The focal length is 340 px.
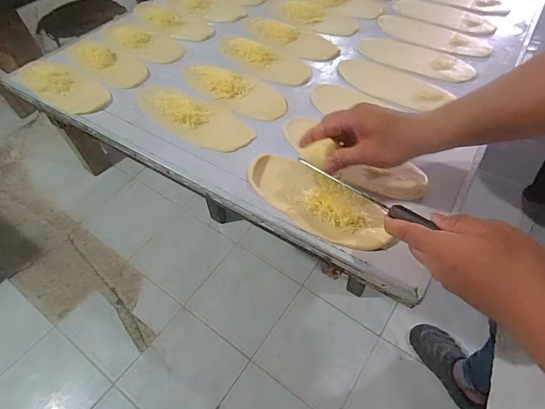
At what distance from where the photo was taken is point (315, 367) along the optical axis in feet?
3.611

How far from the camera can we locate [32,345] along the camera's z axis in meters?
1.148

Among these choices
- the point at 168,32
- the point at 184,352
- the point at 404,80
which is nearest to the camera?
the point at 404,80

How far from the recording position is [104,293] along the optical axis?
1261 millimetres

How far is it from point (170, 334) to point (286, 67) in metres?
0.954

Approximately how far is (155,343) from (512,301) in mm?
1132

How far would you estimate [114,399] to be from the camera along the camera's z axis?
1040mm

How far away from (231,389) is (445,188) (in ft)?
2.979

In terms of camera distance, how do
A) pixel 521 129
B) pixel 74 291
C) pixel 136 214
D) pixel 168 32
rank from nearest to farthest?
1. pixel 521 129
2. pixel 168 32
3. pixel 74 291
4. pixel 136 214

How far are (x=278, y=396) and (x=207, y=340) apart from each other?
11.68 inches

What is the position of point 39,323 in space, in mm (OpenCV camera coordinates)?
(-808, 413, 1190)

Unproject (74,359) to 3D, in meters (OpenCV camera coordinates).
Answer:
(-0.651, 0.508, 1.123)

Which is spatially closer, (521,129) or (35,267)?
(521,129)

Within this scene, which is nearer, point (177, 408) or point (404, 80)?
point (404, 80)

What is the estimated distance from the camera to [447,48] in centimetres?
66.8

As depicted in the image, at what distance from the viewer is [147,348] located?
1.143 metres

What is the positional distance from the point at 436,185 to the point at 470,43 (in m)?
0.373

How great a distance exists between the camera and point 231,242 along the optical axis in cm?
131.3

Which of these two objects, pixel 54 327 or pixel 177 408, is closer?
pixel 177 408

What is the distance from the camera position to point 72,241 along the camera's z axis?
139.6 centimetres

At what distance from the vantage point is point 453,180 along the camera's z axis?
1.621 ft

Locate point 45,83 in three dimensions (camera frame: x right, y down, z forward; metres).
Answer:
(-0.402, -0.214, 0.608)

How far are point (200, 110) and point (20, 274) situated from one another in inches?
46.80
